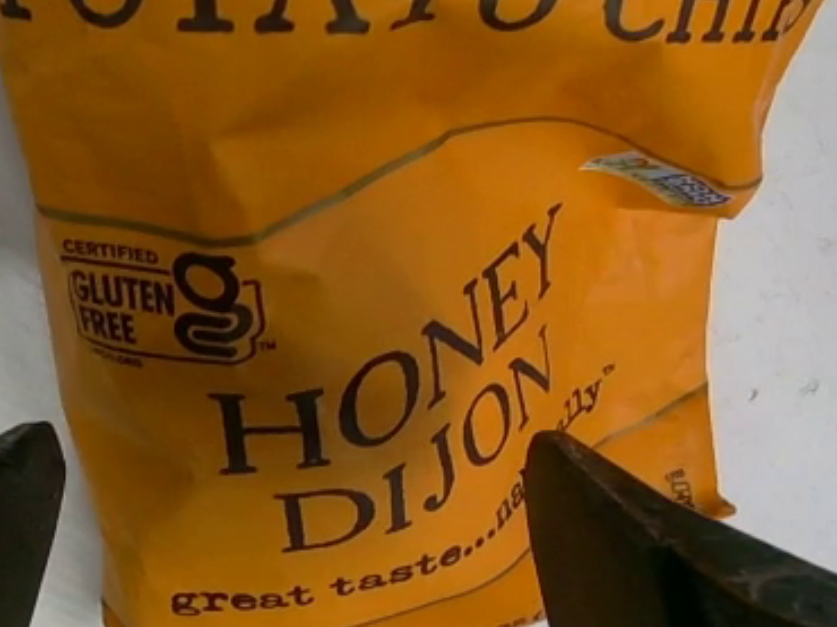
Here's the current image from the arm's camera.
Prompt: quick check: the bag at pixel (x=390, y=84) left or right of the tool tip
Response: Right.

